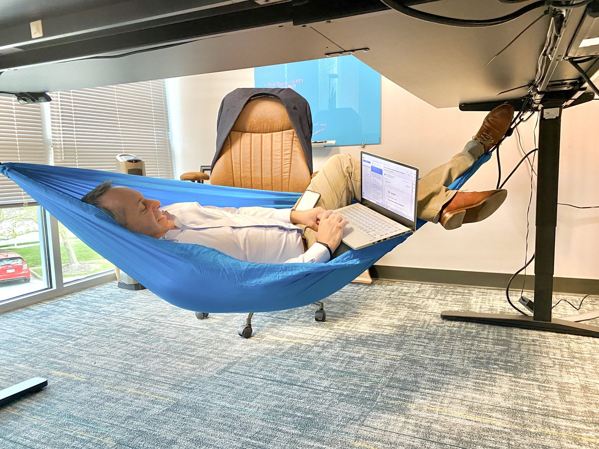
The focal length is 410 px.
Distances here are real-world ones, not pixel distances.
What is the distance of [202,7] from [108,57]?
456mm

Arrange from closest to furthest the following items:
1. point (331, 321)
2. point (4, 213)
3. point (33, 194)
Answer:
point (33, 194) < point (331, 321) < point (4, 213)

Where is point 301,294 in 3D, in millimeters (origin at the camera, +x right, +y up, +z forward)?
(5, -212, 1259)

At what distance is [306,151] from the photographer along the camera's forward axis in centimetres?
236

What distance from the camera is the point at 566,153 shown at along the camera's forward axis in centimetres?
237

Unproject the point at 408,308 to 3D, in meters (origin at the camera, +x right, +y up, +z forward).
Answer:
(0.61, -0.47, 2.32)

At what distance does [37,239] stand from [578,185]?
339 cm

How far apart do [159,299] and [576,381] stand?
2.25 meters

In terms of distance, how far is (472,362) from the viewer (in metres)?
1.67

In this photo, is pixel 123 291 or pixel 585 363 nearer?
pixel 585 363

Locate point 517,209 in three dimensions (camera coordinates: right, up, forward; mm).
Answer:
(1334, 90, 2527)

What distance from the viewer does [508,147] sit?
2.49 m

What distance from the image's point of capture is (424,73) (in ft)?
4.27

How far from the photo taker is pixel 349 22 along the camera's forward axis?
78cm

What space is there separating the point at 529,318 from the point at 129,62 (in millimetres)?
2003

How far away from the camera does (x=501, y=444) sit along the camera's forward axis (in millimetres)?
1188

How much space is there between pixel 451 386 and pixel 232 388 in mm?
806

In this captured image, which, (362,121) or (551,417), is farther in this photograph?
(362,121)

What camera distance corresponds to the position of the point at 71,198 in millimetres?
1193

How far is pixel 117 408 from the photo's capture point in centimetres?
146

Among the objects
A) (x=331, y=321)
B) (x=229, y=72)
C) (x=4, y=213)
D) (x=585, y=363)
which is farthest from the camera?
(x=229, y=72)

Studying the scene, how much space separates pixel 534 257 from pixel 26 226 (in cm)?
302

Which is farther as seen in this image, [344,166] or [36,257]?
[36,257]
